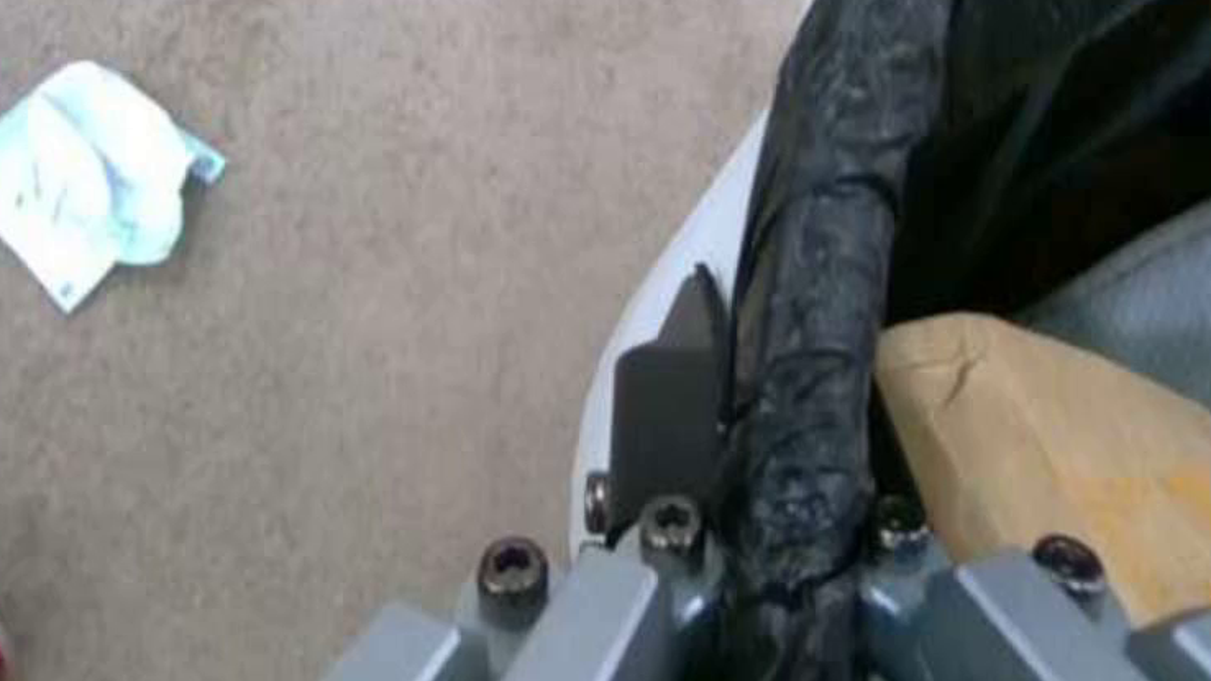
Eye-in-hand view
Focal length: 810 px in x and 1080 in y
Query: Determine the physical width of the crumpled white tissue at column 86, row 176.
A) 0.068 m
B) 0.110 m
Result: B
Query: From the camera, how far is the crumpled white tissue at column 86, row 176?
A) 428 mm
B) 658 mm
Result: A
